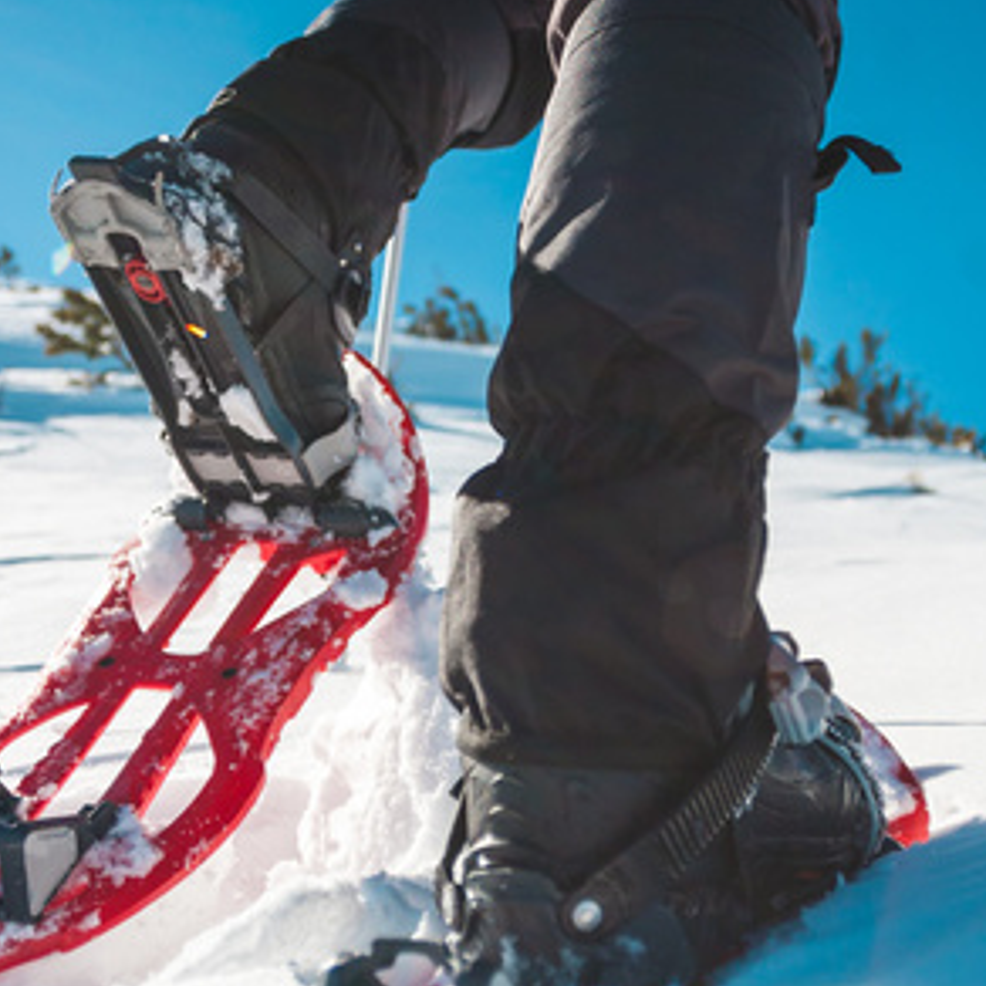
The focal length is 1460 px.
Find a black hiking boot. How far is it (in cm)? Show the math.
Position in the image: (660, 852)
Edges: (454, 933), (869, 774)
Apparent size = √((869 − 454)² + (933 − 774)²) = 444 px
Real size ≈ 24.0 cm
Distance from the camera = focal length × real size ÷ apparent size = 1460 × 24.0 ÷ 444 = 78.9 cm
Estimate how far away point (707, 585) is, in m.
0.800
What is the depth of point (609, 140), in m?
0.814
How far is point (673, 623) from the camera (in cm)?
79.1
